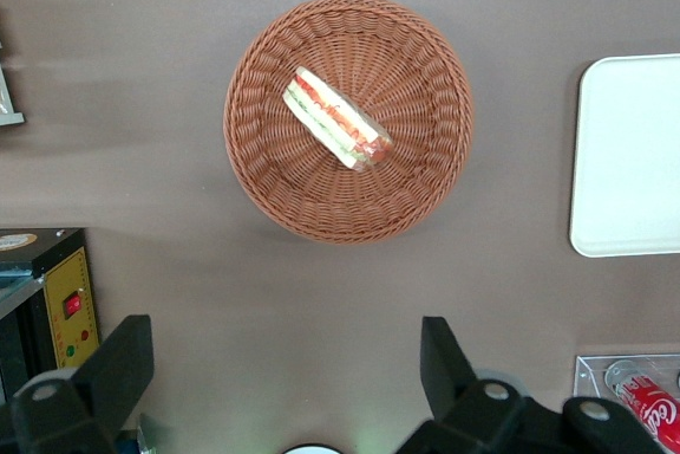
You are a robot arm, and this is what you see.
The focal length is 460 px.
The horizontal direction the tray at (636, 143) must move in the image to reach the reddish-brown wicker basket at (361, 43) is left.
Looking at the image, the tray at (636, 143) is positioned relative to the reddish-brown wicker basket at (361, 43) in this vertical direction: down.
